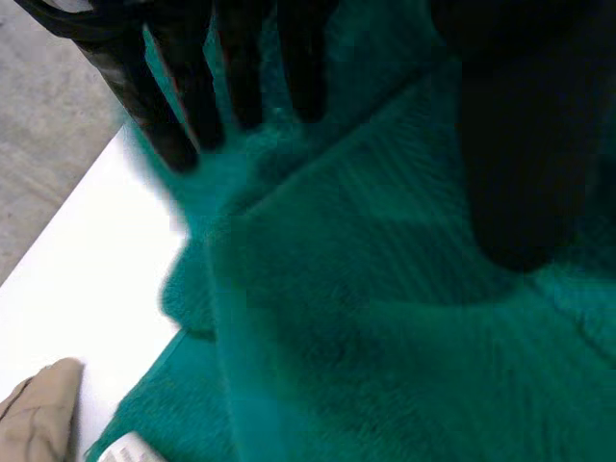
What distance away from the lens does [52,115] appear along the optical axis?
484 millimetres

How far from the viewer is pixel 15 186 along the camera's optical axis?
45.4 centimetres

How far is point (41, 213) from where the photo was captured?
0.476 meters

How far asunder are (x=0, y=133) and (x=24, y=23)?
0.141m

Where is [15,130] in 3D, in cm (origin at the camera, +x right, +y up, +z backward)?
(-35.5, 12.6, -45.3)

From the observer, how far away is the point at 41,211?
0.476 m

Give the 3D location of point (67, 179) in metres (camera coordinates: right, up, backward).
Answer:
(-0.321, 0.073, -0.500)

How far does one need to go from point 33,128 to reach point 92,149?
0.237 ft

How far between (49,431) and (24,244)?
1.175 ft

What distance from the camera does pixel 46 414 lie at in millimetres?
197

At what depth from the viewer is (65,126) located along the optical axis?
1.628 feet

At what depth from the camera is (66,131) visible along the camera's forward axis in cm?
49.7

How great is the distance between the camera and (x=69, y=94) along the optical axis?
49.8cm

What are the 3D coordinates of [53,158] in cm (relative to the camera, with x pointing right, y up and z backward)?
(-33.2, 9.9, -48.6)

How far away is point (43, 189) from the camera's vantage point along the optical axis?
478 millimetres
